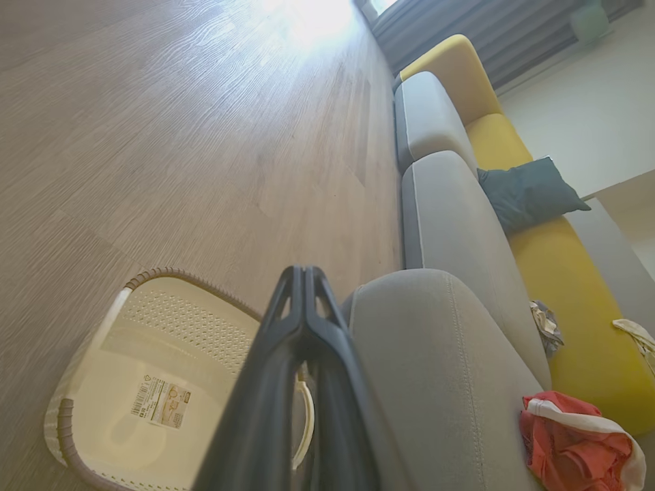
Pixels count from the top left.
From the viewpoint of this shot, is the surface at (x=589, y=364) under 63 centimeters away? nope
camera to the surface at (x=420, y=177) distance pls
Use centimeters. 165.2 centimeters
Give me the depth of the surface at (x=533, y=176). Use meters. 1.815 meters
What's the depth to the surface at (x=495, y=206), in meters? 1.773 meters
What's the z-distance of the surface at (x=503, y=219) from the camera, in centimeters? 172.8 centimeters
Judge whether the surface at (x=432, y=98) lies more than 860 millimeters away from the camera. yep
